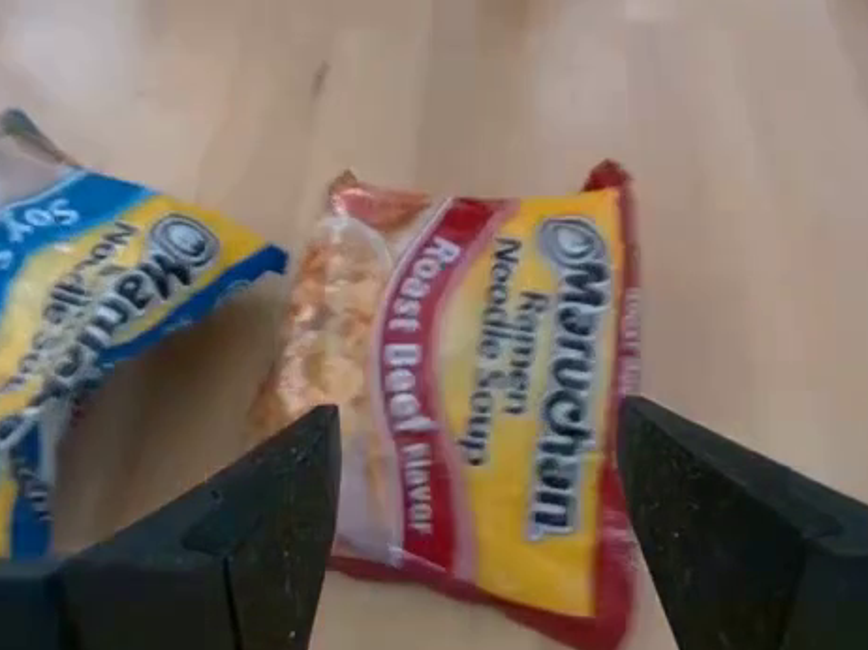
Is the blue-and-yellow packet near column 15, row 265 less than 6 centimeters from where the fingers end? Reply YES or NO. NO
